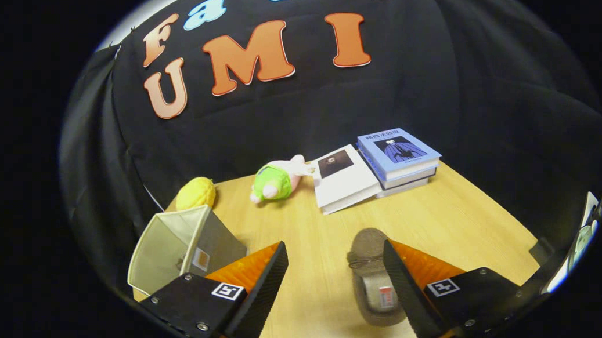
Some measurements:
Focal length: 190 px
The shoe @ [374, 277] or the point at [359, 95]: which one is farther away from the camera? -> The point at [359, 95].
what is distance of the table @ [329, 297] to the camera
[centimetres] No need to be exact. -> 25 cm.
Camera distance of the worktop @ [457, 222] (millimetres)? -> 296 mm.
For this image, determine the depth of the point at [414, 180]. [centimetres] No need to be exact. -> 43 cm.
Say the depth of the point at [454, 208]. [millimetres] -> 334 mm.
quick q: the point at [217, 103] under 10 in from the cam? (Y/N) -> N.
